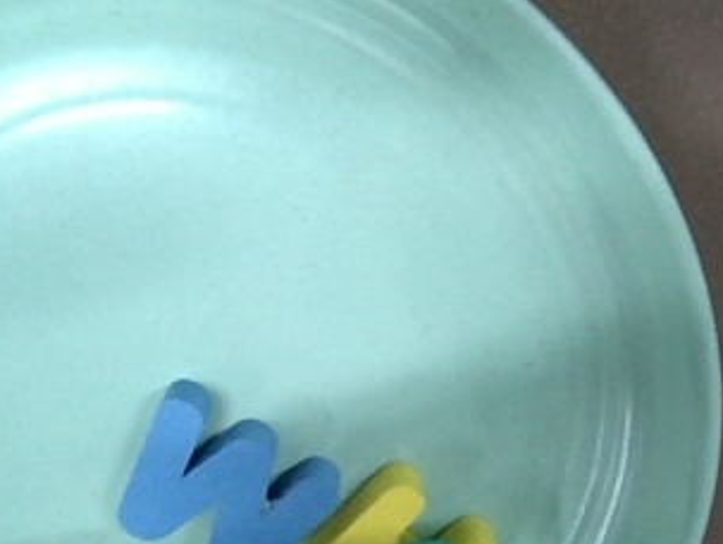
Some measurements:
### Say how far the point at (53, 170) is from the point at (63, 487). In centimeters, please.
6.4 centimeters

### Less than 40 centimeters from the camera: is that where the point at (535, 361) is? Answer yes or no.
yes

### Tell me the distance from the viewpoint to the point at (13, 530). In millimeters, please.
192 millimeters

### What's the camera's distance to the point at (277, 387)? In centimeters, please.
17.9 centimeters

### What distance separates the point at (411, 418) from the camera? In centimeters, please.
18.0 centimeters

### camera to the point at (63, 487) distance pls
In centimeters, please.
18.8 centimeters

